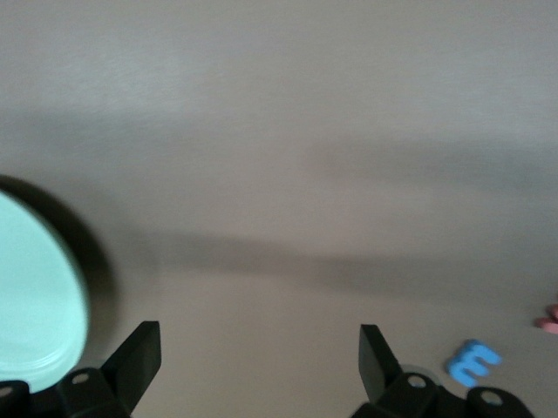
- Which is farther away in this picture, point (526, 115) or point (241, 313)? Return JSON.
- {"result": "point (241, 313)"}
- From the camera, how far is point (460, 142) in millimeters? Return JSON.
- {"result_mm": 233}
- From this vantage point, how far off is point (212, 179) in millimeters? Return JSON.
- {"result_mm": 252}
